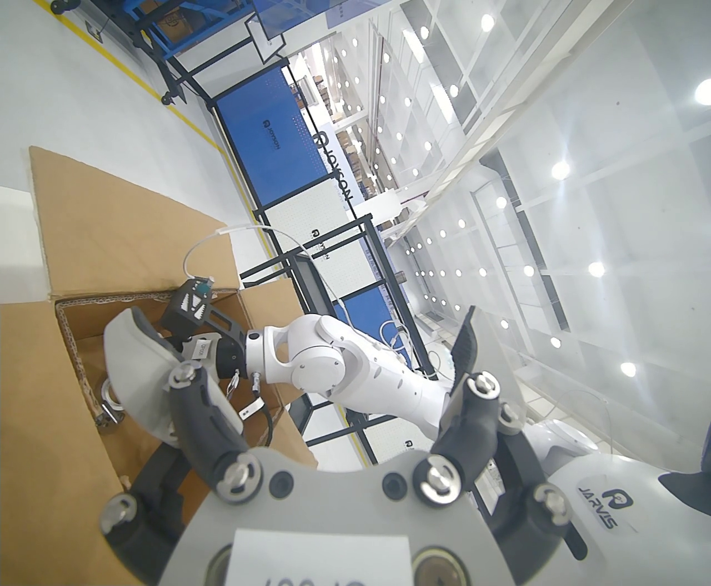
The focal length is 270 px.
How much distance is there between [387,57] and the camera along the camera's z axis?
4435 mm

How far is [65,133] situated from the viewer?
1.09 m

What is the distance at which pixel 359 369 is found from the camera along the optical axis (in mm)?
368

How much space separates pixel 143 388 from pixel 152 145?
233.1 centimetres

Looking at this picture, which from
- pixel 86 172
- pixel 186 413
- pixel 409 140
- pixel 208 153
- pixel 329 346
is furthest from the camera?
pixel 409 140

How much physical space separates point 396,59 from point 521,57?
2.02 m

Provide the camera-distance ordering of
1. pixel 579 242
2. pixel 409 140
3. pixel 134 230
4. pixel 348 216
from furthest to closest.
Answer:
pixel 409 140
pixel 579 242
pixel 348 216
pixel 134 230

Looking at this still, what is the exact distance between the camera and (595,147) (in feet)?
10.94

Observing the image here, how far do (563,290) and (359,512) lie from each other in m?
5.93

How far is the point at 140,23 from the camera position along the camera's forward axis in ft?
5.65

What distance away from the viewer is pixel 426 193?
5.99m

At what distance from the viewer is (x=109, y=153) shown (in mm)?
1327

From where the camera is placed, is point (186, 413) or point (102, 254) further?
point (102, 254)

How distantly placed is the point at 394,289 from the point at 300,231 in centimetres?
241.5

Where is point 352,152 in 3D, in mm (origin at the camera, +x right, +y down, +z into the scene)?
(257, -2987, 5399)

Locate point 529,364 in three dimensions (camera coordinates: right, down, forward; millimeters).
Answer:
(4097, 1436, 5594)

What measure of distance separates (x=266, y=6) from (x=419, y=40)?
324.9 cm

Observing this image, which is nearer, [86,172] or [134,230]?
[86,172]

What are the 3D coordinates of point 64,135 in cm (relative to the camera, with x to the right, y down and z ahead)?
(-124.3, -73.2, 107.9)

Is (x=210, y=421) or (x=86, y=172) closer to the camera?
(x=210, y=421)

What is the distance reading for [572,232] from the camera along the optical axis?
13.249 ft

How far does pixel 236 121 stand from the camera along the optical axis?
10.364 ft

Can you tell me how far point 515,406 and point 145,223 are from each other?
1.150 feet
